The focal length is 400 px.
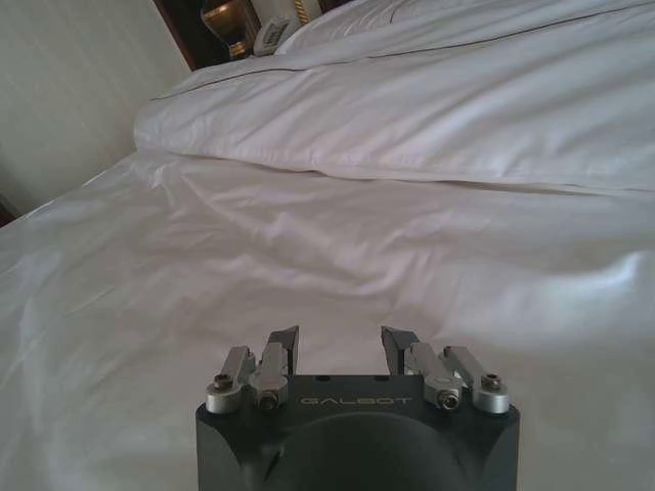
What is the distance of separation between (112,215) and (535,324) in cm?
72.0

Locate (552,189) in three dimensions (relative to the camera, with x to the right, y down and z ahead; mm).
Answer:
(196, -51, 341)

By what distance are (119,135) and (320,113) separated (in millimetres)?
2842

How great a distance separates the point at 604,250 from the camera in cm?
27.6

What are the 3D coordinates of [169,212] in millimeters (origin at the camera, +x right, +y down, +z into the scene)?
(-250, -60, 650)

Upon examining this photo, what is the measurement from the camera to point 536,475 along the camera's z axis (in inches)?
7.83

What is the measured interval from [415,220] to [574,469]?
23.2cm

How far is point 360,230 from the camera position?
1.344 ft

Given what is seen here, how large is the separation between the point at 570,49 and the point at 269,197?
373mm

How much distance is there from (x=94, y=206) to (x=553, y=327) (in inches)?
36.20

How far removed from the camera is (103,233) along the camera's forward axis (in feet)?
2.149

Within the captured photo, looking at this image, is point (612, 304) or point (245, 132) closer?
point (612, 304)

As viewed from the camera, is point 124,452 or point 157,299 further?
point 157,299

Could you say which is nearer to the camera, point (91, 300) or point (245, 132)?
point (91, 300)

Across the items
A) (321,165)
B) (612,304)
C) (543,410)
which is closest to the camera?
(543,410)

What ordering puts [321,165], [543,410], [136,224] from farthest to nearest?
1. [136,224]
2. [321,165]
3. [543,410]

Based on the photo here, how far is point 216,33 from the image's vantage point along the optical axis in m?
1.940

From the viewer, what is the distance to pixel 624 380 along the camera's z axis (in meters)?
0.214

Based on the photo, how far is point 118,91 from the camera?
110.88 inches

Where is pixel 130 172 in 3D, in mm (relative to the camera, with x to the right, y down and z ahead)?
(-496, -198, 1026)

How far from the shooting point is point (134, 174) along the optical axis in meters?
0.981

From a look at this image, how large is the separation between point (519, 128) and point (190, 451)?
367 mm

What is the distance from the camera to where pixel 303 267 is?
0.418 m
